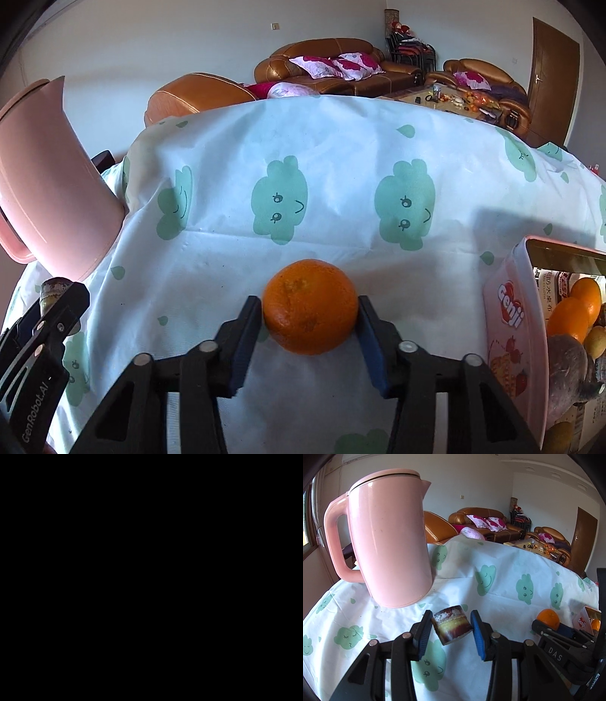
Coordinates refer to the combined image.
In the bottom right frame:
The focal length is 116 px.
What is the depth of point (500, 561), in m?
0.219
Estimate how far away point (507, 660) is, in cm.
5.1
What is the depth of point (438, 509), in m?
2.057
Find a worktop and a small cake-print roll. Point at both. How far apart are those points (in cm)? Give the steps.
Worktop: pixel (502, 587), depth ≈ 21.4 cm
Small cake-print roll: pixel (452, 624), depth ≈ 9.4 cm
Difference in the image plane ≈ 10.4 cm
Depth difference = 21.4 - 9.4 = 12.0 cm
Straight-line distance = √(difference in the image plane² + depth difference²) = √(10.4² + 12.0²) = 15.9 cm
